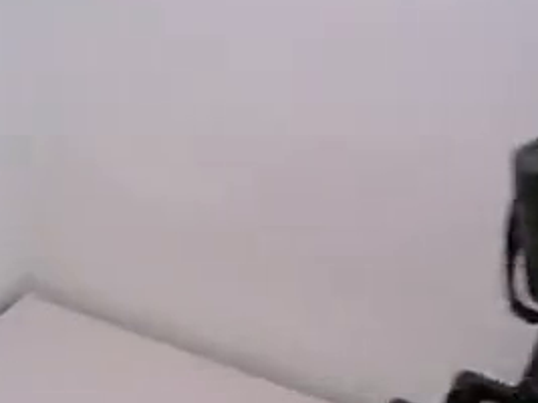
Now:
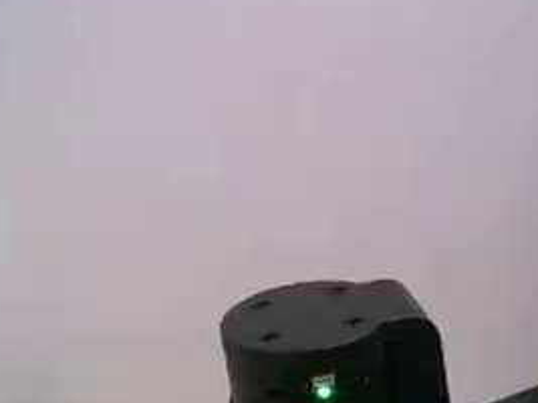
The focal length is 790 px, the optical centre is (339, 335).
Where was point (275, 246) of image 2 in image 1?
[314, 169]
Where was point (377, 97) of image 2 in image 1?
[447, 47]
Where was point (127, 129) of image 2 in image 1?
[199, 21]
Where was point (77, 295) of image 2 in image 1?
[112, 173]
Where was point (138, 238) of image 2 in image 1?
[184, 131]
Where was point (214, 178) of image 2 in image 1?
[272, 89]
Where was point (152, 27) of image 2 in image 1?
out of view
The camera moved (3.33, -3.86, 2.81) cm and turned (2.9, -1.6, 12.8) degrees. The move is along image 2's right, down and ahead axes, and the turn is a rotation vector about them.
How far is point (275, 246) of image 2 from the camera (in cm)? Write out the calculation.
Match in image 1: (314, 169)
Lens distortion: small
Without the rotation = (314, 169) rotated by (-2.9, 1.6, -12.8) degrees = (305, 217)
Parallax in x = 305 − 275 = 30 px
Pixels from centre = 305 − 339 = -34 px
Depth = (focal length × move right − pixels from centre × move ahead) / parallax = (790 × 3.33 − (-34) × 2.81) / 30 = (2630.7 − (-95.54)) / 30 = 2726.24 / 30 = 90.9 cm
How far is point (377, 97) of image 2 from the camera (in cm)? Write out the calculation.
Match in image 1: (447, 47)
Lens distortion: small
Without the rotation = (447, 47) rotated by (-2.9, 1.6, -12.8) degrees = (406, 72)
Parallax in x = 406 − 377 = 29 px
Pixels from centre = 406 − 339 = 67 px
Depth = (focal length × move right − pixels from centre × move ahead) / parallax = (790 × 3.33 − 67 × 2.81) / 29 = (2630.7 − 188.27) / 29 = 2442.43 / 29 = 84.2 cm
